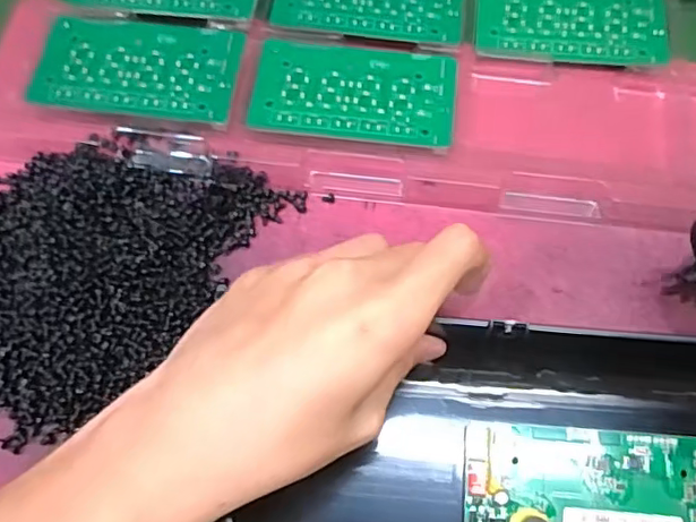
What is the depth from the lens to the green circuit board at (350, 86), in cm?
33.9
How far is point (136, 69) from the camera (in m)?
0.338
